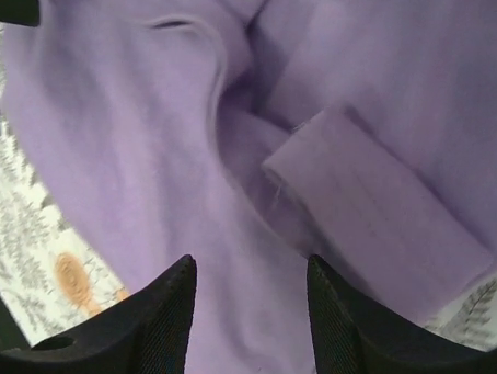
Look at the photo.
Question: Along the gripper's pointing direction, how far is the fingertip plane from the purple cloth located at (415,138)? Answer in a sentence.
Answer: The purple cloth located at (415,138) lies ahead of the gripper tips, along the gripper axis, by 3.5 cm.

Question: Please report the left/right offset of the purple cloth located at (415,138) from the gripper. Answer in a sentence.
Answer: The side-to-side move that centers the gripper on the purple cloth located at (415,138) is 5.8 cm to the right.

